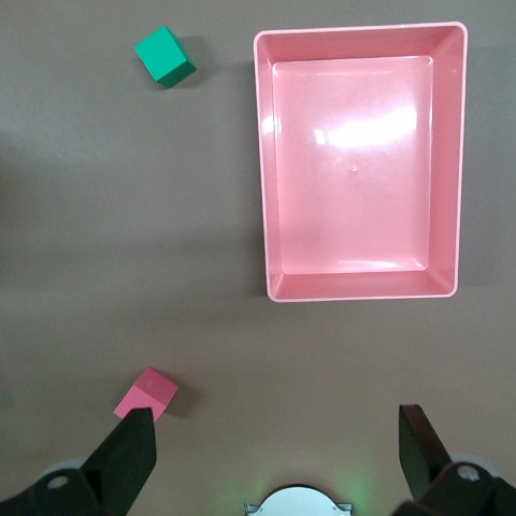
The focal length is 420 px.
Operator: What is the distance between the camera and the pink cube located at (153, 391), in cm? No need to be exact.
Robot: ~63 centimeters
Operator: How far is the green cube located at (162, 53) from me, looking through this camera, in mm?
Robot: ~517 millimeters
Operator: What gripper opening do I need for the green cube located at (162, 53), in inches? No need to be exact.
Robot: ~2 inches
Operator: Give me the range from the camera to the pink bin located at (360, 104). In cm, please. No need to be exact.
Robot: ~57 centimeters
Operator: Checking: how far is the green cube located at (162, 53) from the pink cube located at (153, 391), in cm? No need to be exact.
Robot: ~48 centimeters
